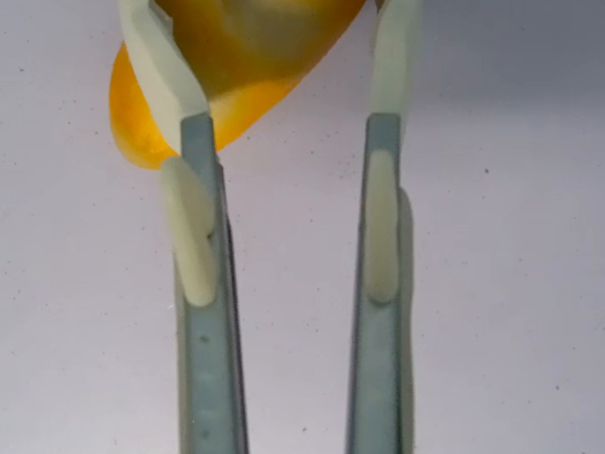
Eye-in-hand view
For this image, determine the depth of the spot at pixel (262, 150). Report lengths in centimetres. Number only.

19.2

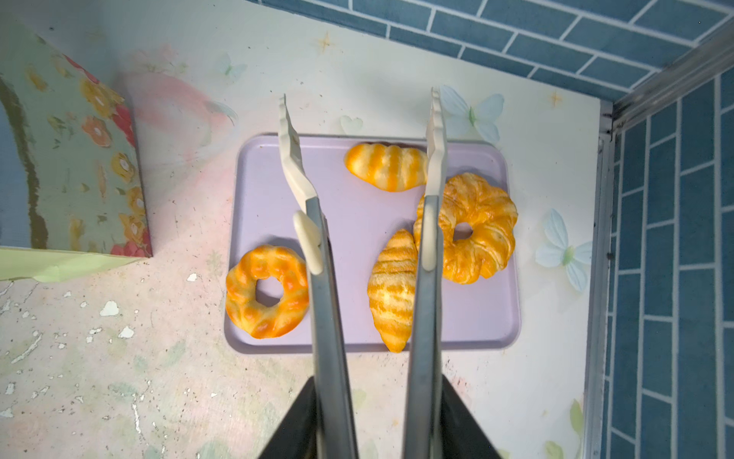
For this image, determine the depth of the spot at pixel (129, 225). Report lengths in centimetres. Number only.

30.4

